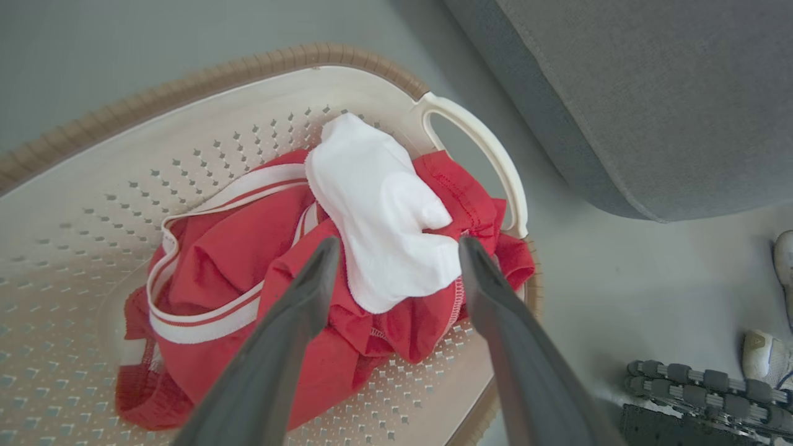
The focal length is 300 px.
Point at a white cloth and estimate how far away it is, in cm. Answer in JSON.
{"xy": [381, 205], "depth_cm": 17.1}
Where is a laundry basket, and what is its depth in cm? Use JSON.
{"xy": [136, 161], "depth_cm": 14.3}
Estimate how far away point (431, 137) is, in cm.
20.5
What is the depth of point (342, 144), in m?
0.192
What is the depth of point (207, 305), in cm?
18.0
